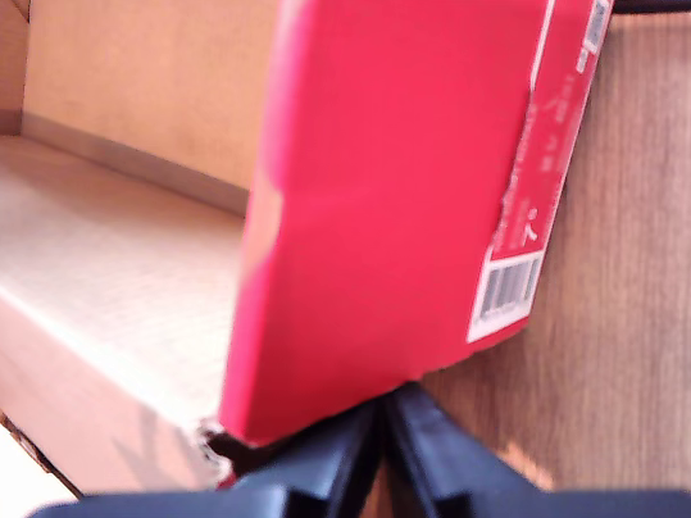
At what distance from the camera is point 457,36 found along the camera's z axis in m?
0.09

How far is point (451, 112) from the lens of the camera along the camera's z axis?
0.10 m

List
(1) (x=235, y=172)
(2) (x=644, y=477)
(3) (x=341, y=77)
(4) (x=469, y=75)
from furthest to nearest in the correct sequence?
1. (1) (x=235, y=172)
2. (2) (x=644, y=477)
3. (4) (x=469, y=75)
4. (3) (x=341, y=77)

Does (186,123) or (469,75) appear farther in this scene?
(186,123)

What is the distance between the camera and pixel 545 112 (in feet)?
0.41

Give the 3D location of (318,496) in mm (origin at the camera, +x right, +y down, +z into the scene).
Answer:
(-3, 29, 72)

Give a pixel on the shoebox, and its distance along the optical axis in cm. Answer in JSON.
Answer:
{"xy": [390, 166], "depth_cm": 9.0}

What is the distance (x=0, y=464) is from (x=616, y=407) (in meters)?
0.33

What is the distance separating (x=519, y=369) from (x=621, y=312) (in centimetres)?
3.5

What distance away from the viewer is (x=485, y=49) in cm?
10.0

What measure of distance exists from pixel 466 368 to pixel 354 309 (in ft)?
0.34

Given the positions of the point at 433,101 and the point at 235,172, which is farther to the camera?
the point at 235,172

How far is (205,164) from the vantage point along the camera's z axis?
0.26m

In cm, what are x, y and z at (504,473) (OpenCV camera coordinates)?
(2.3, 3.1, 8.2)

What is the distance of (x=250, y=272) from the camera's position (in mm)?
80

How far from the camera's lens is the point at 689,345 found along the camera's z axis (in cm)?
14.6

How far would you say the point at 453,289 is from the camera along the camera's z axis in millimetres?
117

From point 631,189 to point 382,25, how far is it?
10.1 centimetres
